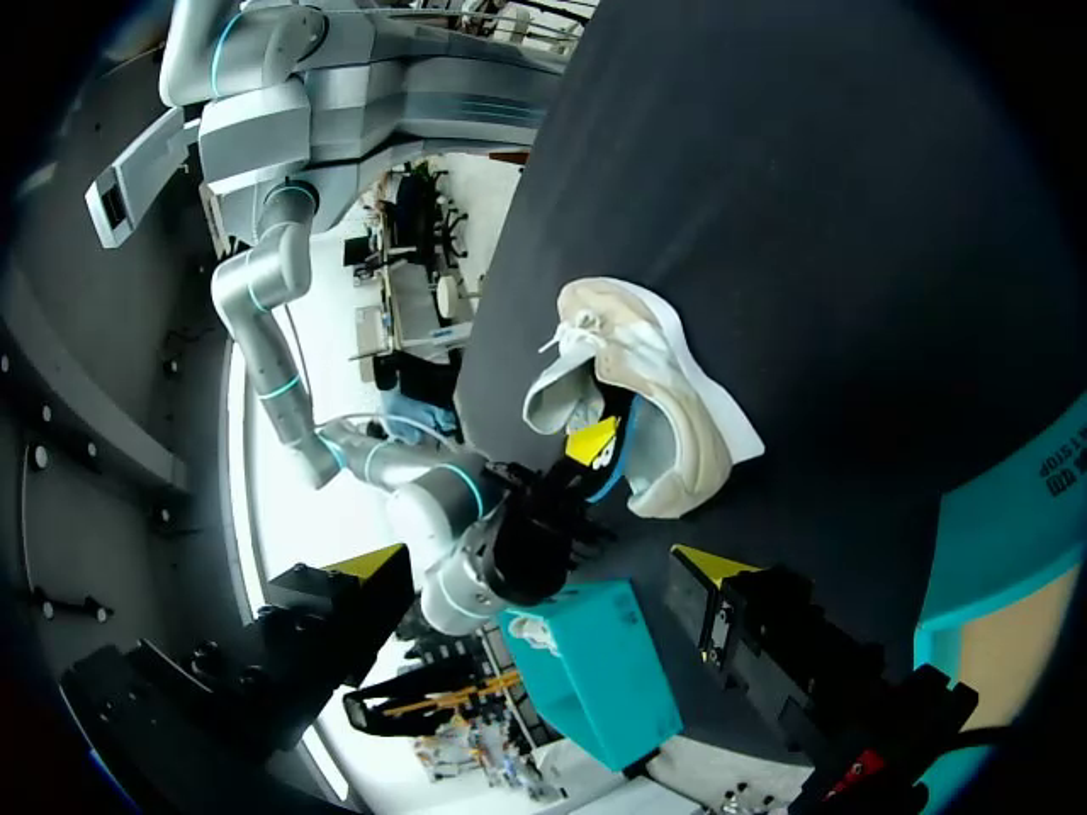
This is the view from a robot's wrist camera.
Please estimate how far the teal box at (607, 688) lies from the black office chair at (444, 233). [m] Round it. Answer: 3.98
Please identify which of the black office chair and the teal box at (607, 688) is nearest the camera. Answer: teal box
